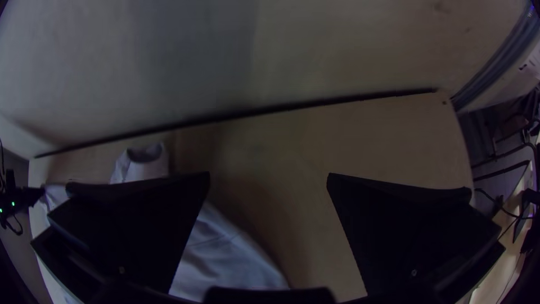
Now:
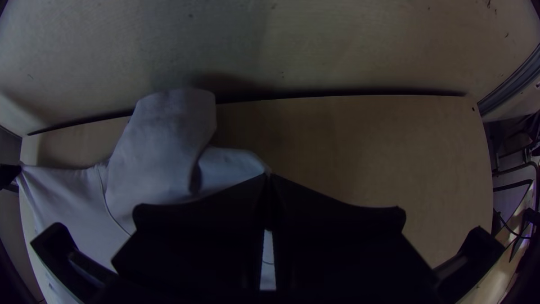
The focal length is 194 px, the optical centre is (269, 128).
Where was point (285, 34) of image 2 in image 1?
[252, 67]
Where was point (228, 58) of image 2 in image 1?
[212, 88]
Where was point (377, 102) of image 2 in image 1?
[340, 109]
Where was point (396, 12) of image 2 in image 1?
[342, 35]
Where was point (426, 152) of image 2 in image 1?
[391, 148]
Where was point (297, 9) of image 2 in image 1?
[258, 48]
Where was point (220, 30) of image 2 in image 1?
[202, 68]
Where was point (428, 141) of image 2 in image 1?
[392, 138]
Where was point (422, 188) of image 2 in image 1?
[389, 180]
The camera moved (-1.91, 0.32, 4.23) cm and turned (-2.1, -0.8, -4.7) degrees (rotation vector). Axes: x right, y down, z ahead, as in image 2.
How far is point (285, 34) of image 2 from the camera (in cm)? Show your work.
In image 1: (252, 67)
Lens distortion: too large to triangulate
Depth: about 12.4 cm
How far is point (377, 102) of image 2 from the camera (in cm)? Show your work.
In image 1: (340, 109)
Lens distortion: too large to triangulate
Depth: about 16.9 cm
